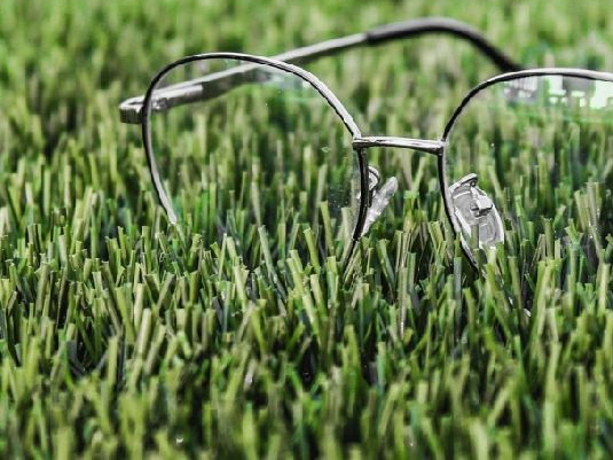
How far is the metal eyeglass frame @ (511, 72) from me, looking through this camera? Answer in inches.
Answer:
12.2 inches or so.
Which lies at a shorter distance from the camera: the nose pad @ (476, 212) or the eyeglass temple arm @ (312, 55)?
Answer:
the nose pad
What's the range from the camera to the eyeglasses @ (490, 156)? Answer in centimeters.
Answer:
Depth: 33.6 centimeters.
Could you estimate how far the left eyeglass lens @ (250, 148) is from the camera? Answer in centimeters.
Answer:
It's roughly 35.8 centimeters from the lens.
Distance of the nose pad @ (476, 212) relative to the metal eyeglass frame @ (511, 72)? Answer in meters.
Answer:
Just about 0.028 meters.
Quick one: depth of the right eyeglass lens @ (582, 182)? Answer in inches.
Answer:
Somewhere near 13.1 inches.
